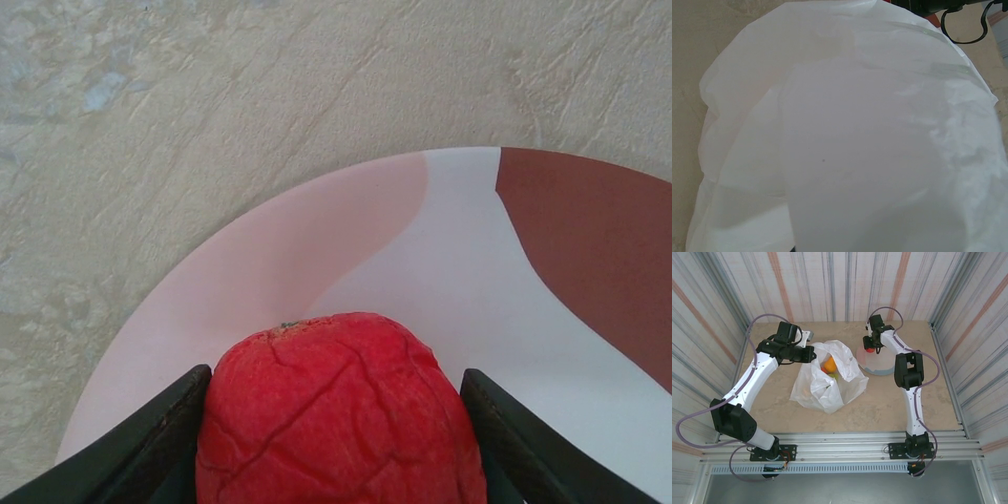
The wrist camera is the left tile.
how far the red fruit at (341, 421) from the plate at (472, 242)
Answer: 7.0 cm
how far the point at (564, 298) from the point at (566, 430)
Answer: 3.7 cm
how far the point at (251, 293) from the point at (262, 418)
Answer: 5.5 cm
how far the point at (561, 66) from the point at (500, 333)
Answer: 8.0 cm
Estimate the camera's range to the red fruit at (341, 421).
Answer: 6.7 cm
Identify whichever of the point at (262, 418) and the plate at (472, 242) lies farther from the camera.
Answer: the plate at (472, 242)
